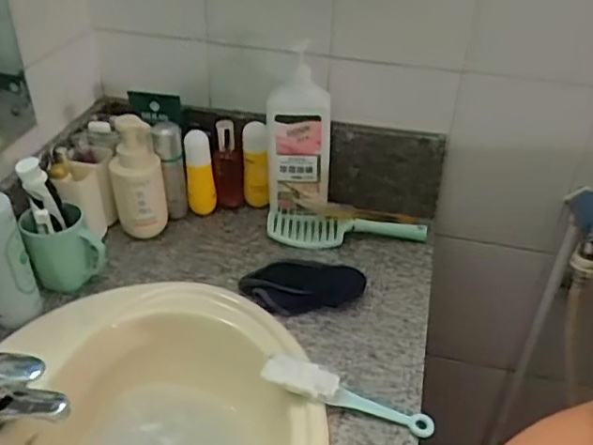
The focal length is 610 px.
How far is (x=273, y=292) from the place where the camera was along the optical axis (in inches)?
32.79

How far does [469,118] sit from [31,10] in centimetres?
70.7

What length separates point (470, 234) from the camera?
1039 mm

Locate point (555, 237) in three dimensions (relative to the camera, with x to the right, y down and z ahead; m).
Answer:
(0.437, 0.026, 1.022)

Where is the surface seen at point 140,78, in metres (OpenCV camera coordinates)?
(-0.260, -0.240, 1.010)

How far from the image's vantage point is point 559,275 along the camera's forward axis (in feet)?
3.372

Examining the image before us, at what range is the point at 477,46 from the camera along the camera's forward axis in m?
0.770

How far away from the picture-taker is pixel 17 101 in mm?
829

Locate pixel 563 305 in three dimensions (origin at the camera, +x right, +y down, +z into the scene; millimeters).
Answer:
(471, 146, 1068)

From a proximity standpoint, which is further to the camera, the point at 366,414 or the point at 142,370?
the point at 142,370

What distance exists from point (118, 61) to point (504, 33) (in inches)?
24.15

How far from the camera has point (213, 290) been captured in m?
0.840

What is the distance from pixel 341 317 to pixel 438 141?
317mm

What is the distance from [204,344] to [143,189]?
9.92 inches

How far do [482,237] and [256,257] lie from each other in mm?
403

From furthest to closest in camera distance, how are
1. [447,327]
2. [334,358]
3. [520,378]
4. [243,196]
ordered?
1. [447,327]
2. [520,378]
3. [243,196]
4. [334,358]

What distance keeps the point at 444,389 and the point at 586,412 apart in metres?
0.958

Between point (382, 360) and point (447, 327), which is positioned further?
point (447, 327)

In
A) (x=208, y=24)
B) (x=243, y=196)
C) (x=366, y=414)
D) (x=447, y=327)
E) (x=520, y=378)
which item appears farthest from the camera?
(x=447, y=327)

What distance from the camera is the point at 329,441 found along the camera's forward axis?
681 mm

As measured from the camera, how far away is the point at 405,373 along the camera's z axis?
2.487ft

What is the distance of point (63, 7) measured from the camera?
0.951 meters
